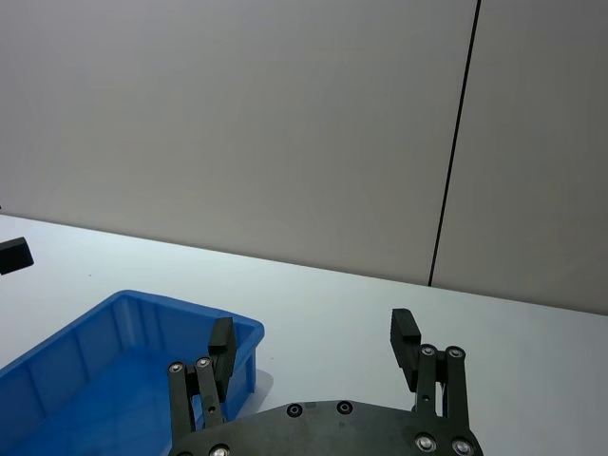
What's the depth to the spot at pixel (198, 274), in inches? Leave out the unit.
23.2
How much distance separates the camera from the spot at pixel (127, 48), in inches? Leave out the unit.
22.8
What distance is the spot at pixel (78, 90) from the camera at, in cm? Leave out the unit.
62.8
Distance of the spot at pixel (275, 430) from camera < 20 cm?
yes
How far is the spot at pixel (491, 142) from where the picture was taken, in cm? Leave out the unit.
47.6
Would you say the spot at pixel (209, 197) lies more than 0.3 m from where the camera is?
yes
